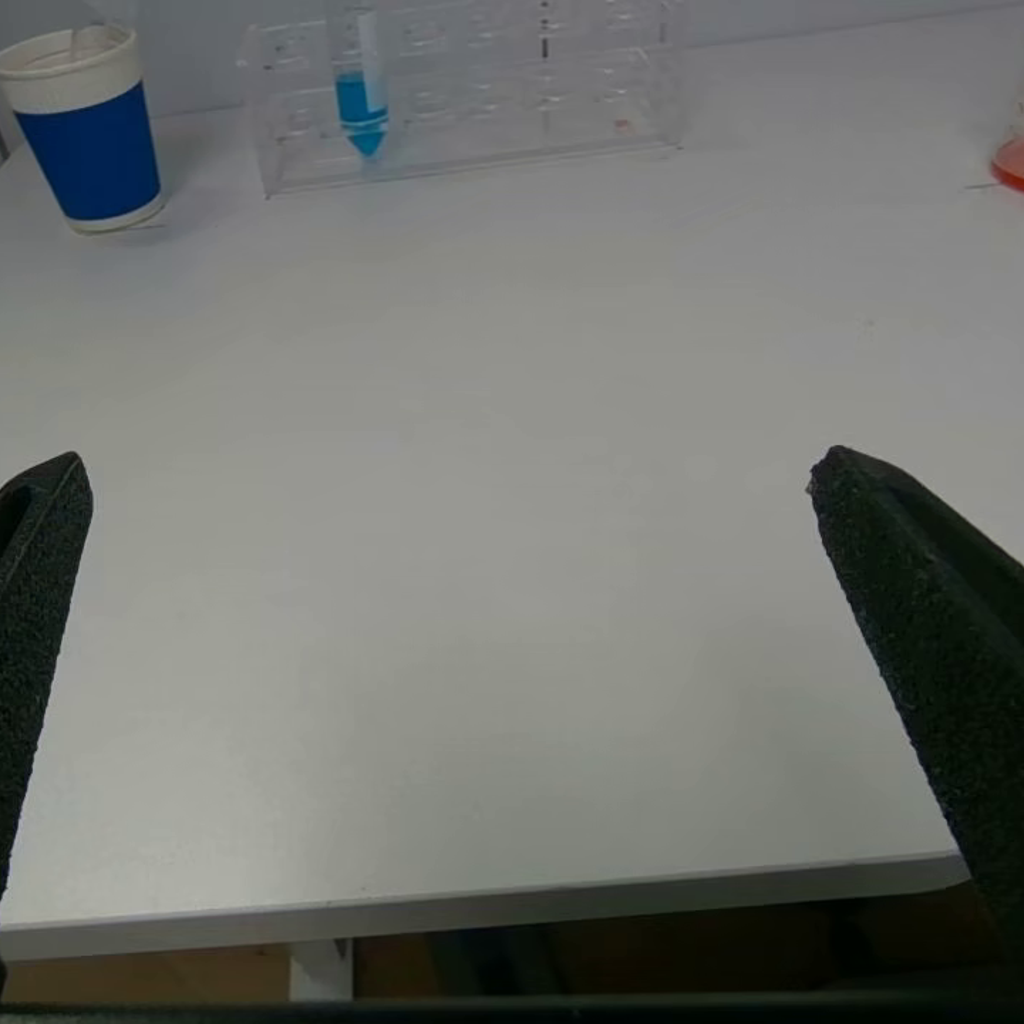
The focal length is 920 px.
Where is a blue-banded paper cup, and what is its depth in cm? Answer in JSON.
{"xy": [67, 73], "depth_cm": 45.3}
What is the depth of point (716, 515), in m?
0.293
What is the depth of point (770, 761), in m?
0.230
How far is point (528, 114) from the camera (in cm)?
54.5
